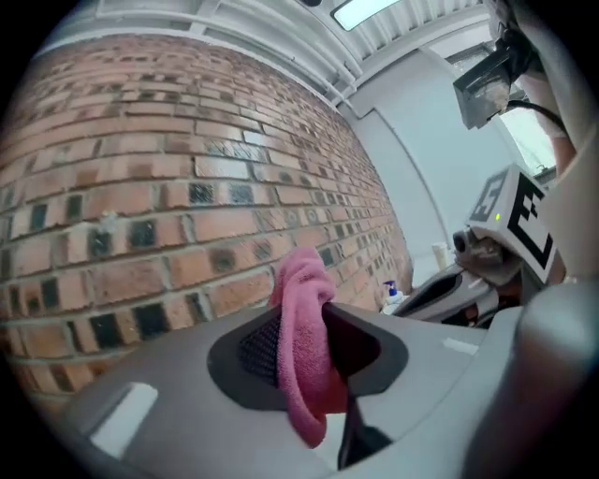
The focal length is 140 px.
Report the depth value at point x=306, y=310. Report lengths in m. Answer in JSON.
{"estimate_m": 0.094}

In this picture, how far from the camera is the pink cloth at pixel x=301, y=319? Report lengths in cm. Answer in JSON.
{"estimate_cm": 8.9}

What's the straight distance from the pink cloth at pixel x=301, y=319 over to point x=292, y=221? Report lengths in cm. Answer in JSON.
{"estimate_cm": 26.5}

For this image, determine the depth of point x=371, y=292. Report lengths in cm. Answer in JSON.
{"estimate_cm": 48.4}

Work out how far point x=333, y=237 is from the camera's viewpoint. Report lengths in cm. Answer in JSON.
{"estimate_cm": 42.5}

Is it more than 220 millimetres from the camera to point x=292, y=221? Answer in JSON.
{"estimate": true}

